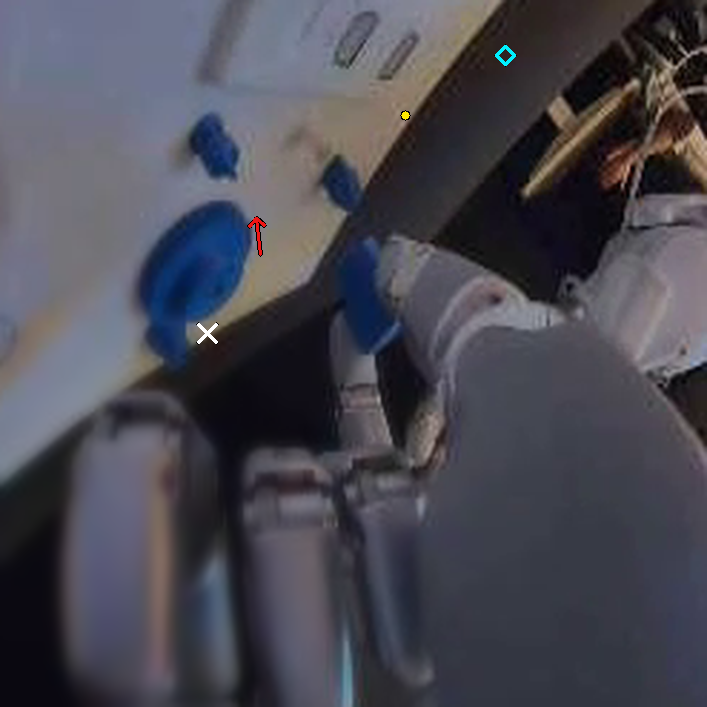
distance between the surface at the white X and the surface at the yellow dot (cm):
17.8
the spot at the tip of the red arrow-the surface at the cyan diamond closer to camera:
spot at the tip of the red arrow
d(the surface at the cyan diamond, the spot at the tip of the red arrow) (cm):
21.6
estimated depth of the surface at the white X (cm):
27.0
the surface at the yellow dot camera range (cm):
24.4
